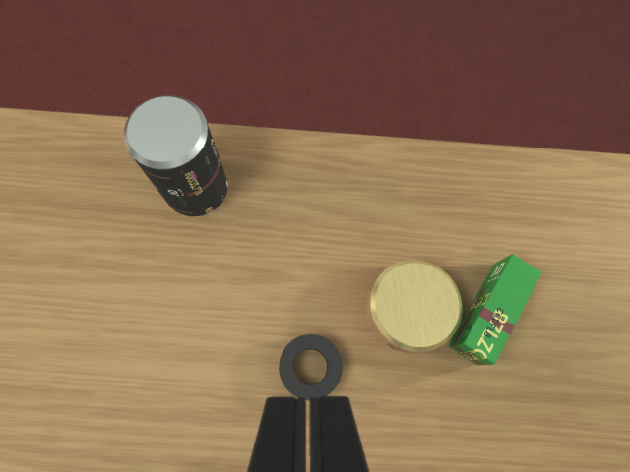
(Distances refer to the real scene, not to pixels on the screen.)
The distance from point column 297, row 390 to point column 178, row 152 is 0.227 metres.
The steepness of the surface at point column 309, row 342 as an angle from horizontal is 0 degrees.
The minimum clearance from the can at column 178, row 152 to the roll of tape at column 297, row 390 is 0.154 metres.
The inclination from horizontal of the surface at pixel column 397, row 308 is 0 degrees.
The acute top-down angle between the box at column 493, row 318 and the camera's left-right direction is 57 degrees.
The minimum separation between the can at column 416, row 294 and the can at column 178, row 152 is 0.173 metres.
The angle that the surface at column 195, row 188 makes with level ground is 90 degrees.
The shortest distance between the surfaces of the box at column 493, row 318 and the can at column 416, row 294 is 0.008 metres.
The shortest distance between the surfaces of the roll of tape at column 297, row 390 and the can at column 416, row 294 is 0.040 metres.
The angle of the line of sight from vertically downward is 17 degrees.
